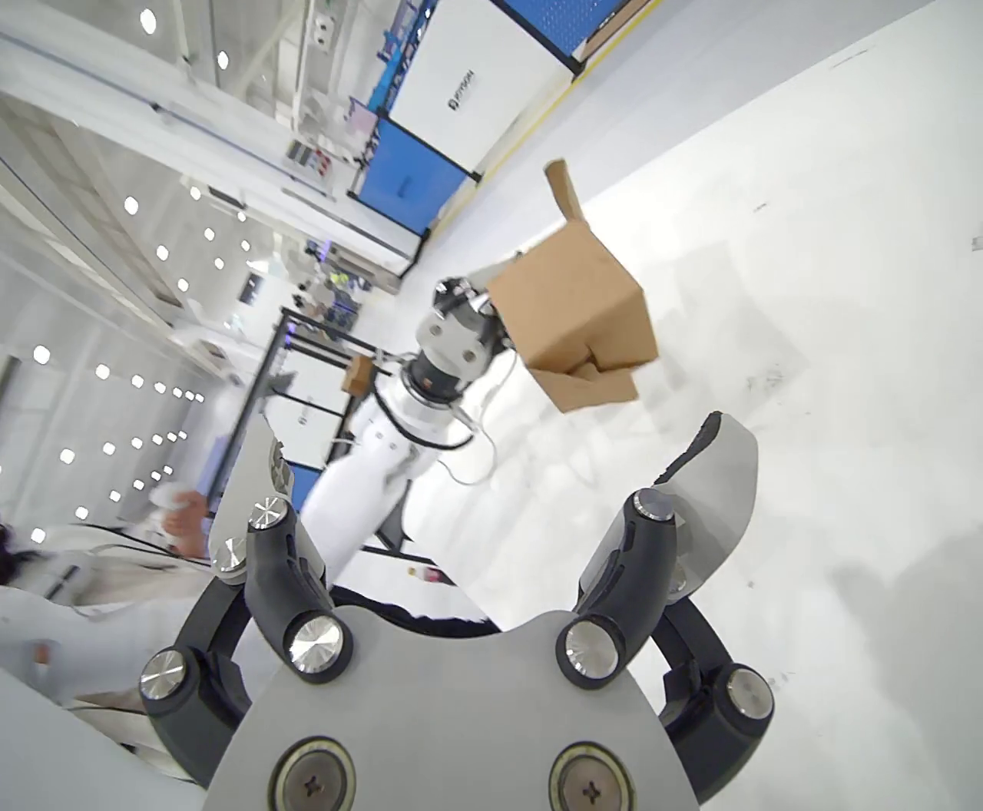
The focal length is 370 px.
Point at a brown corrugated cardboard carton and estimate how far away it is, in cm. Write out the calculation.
Pixel: (571, 308)
Edge pixels: (508, 332), (620, 264)
Apparent size = sqrt((620 - 508)**2 + (332 - 264)**2) = 131 px
True size ~ 8.3 cm
Distance from the camera = focal length * true size / apparent size = 370 * 8.3 / 131 = 23.4 cm
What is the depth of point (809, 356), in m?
0.235
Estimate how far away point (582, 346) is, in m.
0.240
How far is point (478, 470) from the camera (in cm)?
56.0
